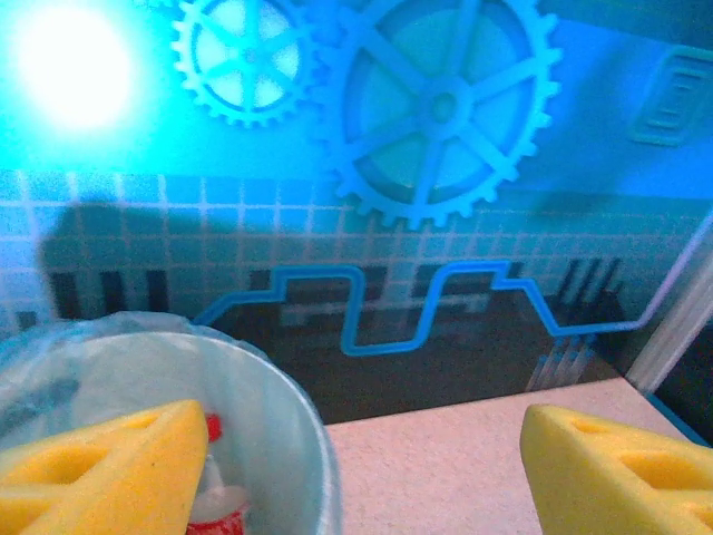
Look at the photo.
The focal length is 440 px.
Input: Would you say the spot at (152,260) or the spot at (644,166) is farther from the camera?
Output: The spot at (644,166).
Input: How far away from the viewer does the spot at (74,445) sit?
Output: 7.0 cm.
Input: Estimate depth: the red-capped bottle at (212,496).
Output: 40.7 cm.
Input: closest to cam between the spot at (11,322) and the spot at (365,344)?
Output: The spot at (11,322).
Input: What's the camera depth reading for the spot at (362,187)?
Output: 48.3 cm.
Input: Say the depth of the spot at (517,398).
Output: 80.0 cm.
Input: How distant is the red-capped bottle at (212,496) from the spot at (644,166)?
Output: 67.2 cm.
